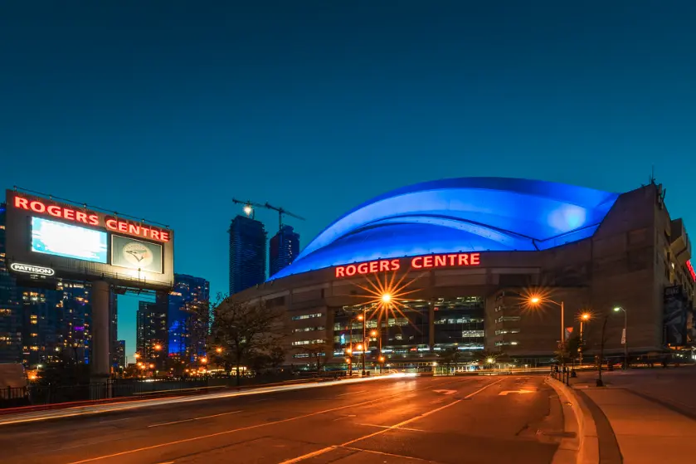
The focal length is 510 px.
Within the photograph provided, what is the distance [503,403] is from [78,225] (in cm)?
3516

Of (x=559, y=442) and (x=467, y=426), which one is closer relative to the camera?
(x=559, y=442)

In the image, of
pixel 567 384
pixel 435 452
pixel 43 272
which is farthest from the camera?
pixel 43 272

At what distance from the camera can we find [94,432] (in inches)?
647

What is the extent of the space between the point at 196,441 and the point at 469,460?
24.2 ft

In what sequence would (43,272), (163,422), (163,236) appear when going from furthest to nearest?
(163,236), (43,272), (163,422)

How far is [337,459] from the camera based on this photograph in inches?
435

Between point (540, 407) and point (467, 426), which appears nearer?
point (467, 426)

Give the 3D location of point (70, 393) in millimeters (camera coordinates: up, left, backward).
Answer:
(-11909, 20397, -37594)

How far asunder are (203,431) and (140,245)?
110 ft

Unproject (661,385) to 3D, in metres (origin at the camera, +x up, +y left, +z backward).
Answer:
(-9.15, -18.70, -30.45)

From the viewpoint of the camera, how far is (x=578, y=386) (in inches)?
1298

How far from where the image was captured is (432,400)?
82.2 ft

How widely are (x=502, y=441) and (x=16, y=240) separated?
3777 cm

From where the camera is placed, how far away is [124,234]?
4450cm

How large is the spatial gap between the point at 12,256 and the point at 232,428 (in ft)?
98.6

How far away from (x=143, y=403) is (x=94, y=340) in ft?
51.2

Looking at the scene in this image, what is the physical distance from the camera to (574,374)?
4472 centimetres

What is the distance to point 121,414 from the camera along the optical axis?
2245 centimetres

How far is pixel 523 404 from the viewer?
2288 centimetres

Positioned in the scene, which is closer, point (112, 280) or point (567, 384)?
point (567, 384)

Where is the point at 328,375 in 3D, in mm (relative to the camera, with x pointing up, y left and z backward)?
(-16634, 2211, -59188)

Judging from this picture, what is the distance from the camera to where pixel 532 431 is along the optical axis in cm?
1479
